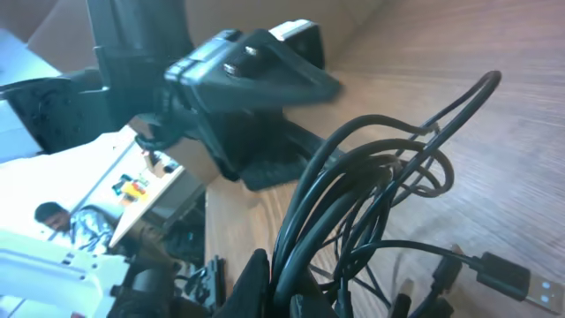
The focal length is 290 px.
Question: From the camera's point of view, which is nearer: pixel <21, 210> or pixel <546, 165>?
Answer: pixel <546, 165>

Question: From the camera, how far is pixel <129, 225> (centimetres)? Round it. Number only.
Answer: 212

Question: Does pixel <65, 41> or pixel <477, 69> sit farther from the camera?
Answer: pixel <65, 41>

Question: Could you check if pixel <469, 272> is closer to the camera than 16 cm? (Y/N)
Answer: N

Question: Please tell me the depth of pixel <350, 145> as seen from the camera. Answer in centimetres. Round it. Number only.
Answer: 48

